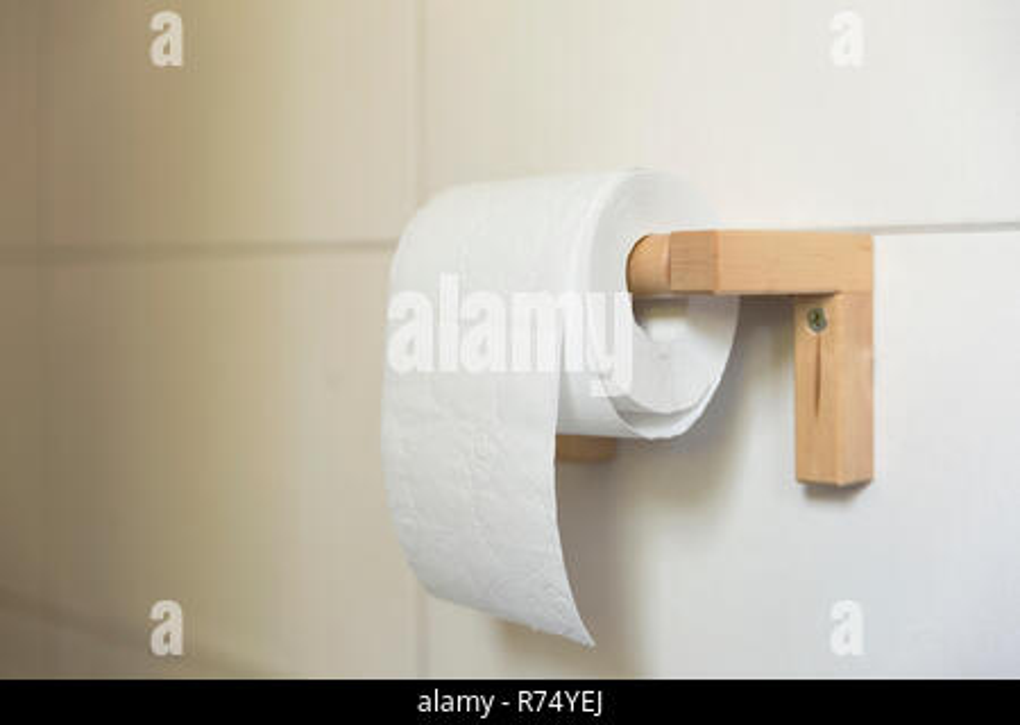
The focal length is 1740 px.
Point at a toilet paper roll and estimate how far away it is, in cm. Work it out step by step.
Pixel: (529, 374)
Edge pixels: (452, 596), (597, 175)
Size in pixels = √((597 - 452)² + (596 - 175)²) = 445 px
Actual size ≈ 16.9 cm
Depth = focal length × actual size / size in pixels = 1740 × 16.9 / 445 = 66.1 cm
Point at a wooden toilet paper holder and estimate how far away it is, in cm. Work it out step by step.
Pixel: (814, 329)
Edge pixels: (674, 232), (871, 418)
Size in pixels = √((871 - 674)² + (418 - 232)²) = 271 px
Actual size ≈ 10.6 cm
Depth = focal length × actual size / size in pixels = 1740 × 10.6 / 271 = 68.1 cm
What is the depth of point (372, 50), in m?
0.85
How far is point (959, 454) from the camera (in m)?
0.68
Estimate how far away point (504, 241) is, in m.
0.66
